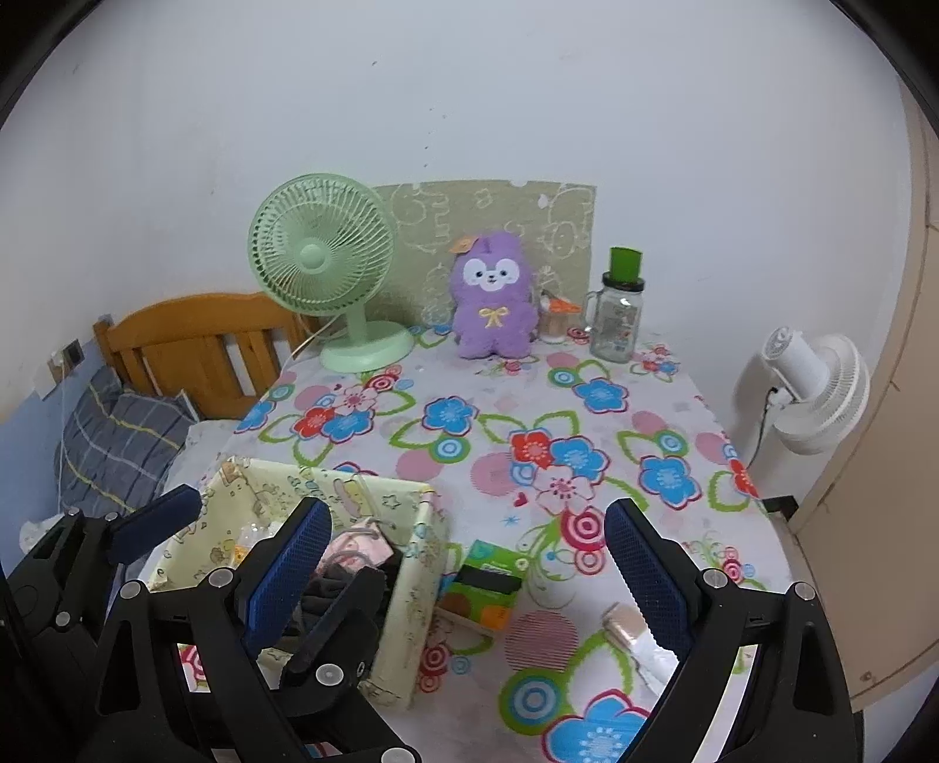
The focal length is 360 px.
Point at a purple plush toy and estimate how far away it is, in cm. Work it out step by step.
Pixel: (490, 279)
Edges: (454, 297), (529, 293)
Apparent span = √((529 − 454)² + (297 − 293)²) = 75 px
True span ≈ 12.6 cm
Depth = focal length × true span ÷ apparent span = 360 × 12.6 ÷ 75 = 60.5 cm
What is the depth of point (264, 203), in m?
0.388
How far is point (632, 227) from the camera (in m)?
0.573
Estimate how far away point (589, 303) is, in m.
0.675
